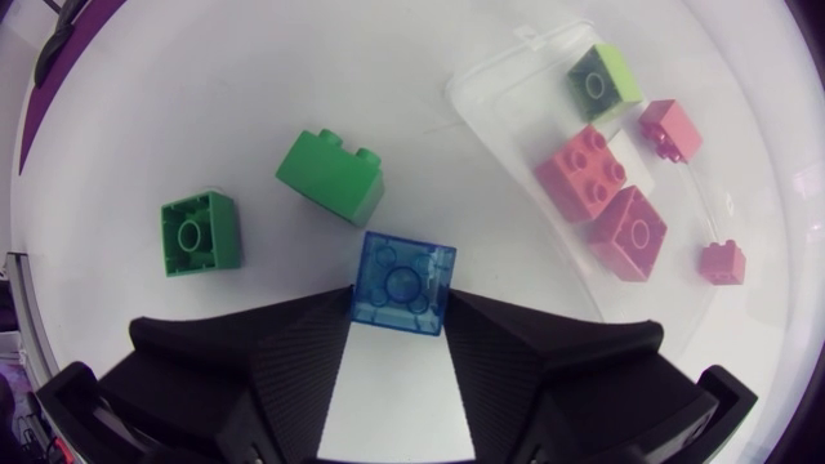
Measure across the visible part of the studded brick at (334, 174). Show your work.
Physical size ≈ 2.0 cm
Edges: (317, 204), (347, 152)
Size in pixels = √((347 − 317)² + (204 − 152)²) = 60 px
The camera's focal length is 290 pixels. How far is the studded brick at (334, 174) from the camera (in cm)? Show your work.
Depth = focal length × physical size / size in pixels = 290 × 2.0 / 60 = 9.7 cm
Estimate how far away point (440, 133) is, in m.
0.127
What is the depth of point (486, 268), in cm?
12.0
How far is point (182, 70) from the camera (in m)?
0.131
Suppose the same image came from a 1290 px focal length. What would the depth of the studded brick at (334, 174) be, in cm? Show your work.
Depth = focal length × physical size / size in pixels = 1290 × 2.0 / 60 = 43.0 cm
